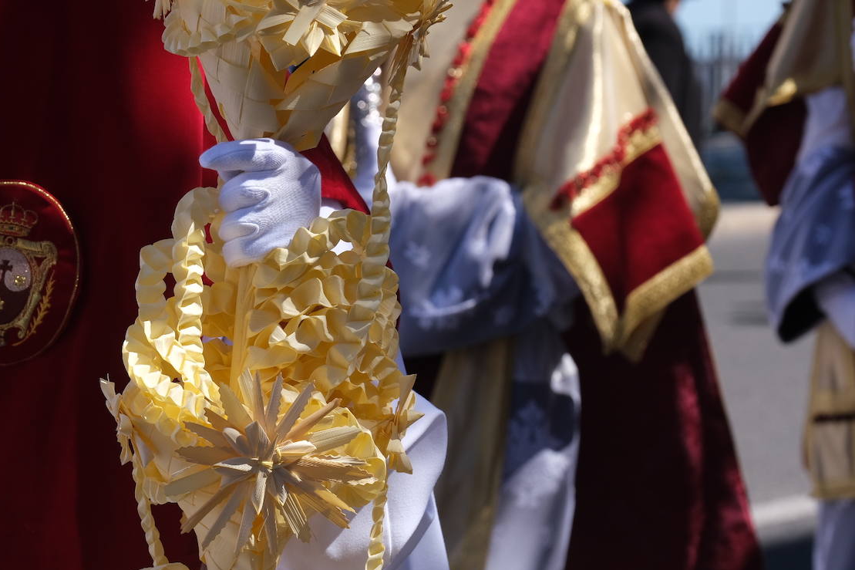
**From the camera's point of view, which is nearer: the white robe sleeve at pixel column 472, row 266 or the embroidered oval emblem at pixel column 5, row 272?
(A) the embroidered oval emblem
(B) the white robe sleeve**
A

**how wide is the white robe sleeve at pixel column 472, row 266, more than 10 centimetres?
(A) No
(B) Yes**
B

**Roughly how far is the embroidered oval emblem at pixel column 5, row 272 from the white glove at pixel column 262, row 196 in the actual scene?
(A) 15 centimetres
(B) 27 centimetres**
B

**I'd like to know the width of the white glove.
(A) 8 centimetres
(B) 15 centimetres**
A

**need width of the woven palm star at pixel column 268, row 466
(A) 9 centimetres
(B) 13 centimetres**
B

